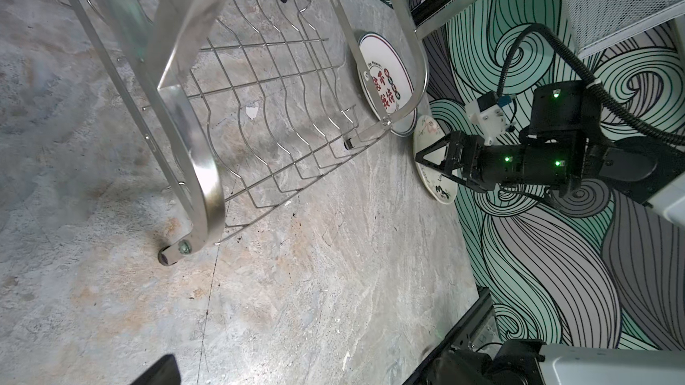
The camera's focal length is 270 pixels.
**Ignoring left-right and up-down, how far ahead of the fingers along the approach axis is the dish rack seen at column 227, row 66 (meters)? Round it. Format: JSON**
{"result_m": 0.29}

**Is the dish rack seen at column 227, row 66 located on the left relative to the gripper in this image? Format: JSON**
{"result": true}

